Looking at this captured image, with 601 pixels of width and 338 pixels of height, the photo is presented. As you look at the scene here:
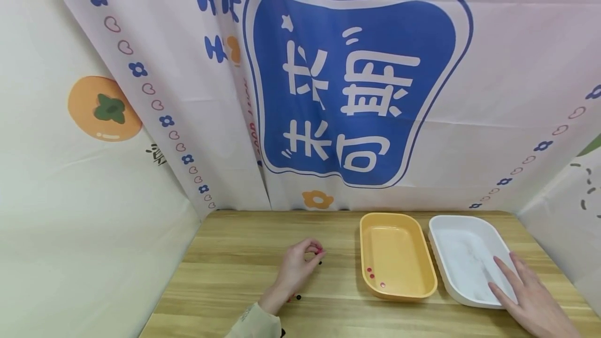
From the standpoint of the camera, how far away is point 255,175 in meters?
0.679

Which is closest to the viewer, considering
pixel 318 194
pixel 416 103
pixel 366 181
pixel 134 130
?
pixel 416 103

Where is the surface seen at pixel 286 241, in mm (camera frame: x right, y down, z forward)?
(-67, 248, 699)

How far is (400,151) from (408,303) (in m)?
0.395

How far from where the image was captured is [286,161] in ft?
2.133

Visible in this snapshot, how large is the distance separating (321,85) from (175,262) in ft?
2.142

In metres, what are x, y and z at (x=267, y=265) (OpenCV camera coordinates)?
(-0.115, 0.305, 0.642)

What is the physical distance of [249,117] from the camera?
58.2cm

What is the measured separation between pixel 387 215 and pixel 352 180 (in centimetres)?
16.0

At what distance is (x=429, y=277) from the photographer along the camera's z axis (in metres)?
0.559

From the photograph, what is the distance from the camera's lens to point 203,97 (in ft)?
1.604

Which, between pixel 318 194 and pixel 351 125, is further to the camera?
pixel 318 194

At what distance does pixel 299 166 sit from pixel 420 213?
431mm

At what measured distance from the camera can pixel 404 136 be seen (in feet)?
1.696

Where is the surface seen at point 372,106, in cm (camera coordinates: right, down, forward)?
(13.5, -14.7, 47.5)

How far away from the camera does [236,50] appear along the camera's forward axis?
45.2cm

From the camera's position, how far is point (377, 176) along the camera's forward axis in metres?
0.603

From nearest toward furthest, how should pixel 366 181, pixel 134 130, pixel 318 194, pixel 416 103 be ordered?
pixel 416 103 < pixel 134 130 < pixel 366 181 < pixel 318 194

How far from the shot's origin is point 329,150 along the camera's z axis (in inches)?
23.08

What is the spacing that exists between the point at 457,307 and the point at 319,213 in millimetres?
440

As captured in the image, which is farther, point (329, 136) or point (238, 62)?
point (329, 136)

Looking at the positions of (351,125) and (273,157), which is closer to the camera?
(351,125)

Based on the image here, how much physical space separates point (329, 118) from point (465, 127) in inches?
11.19
